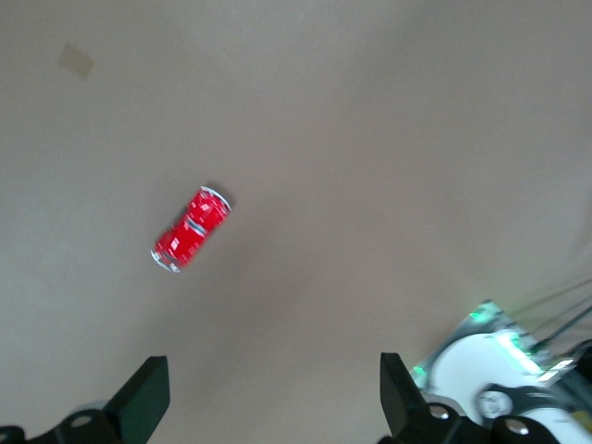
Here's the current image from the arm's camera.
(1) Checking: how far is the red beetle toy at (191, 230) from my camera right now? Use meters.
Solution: 0.423
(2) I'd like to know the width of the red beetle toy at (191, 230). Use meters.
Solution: 0.040
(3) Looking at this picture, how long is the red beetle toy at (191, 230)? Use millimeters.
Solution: 117
